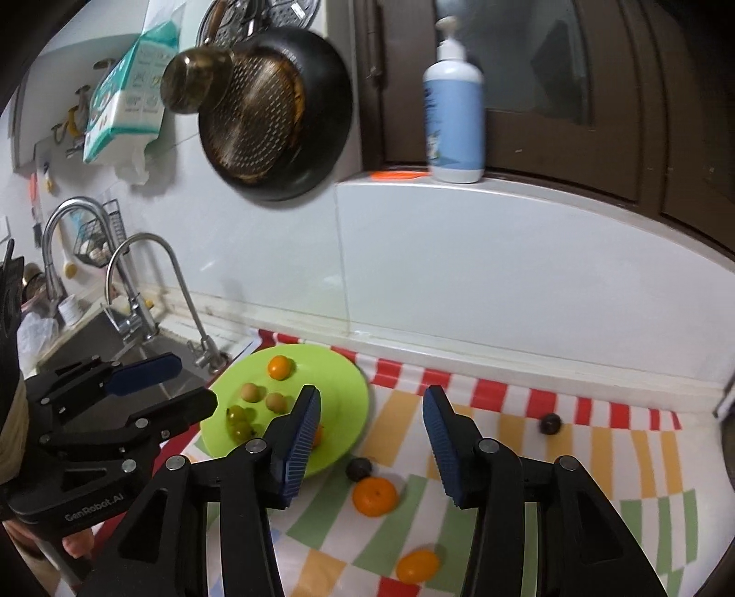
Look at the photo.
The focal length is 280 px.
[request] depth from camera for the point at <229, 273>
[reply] The distance from the camera to the point at <229, 273> is 17.0 inches.
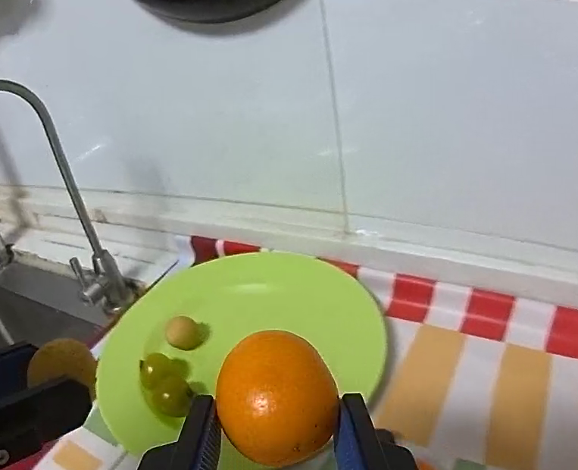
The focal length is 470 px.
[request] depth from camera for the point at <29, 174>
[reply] The distance from the camera to the point at <29, 174> is 23.2 inches.
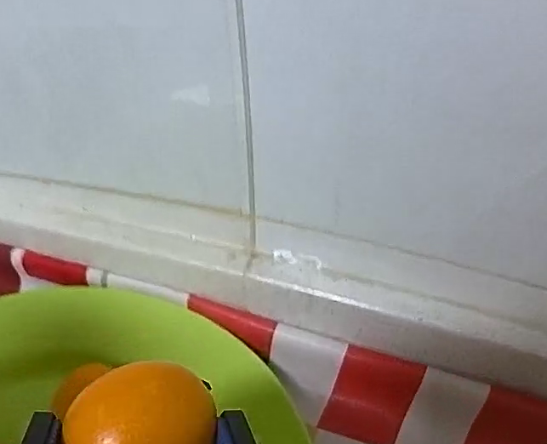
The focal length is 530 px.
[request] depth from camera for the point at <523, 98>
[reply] The distance from the camera to the point at <523, 98> is 5.9 inches.
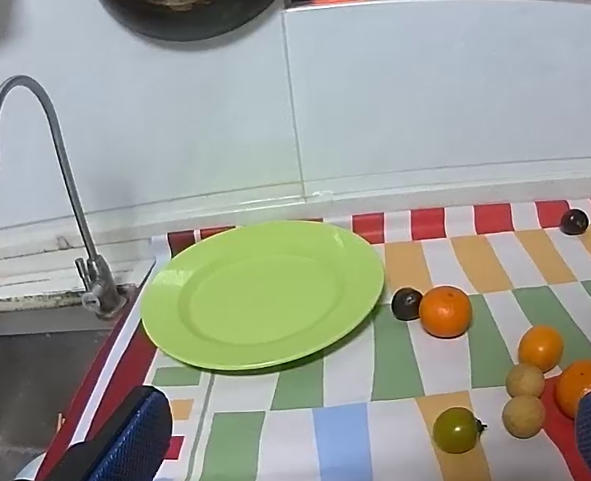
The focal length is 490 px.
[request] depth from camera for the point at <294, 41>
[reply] The distance from the camera to the point at <294, 41> is 18.3 inches.
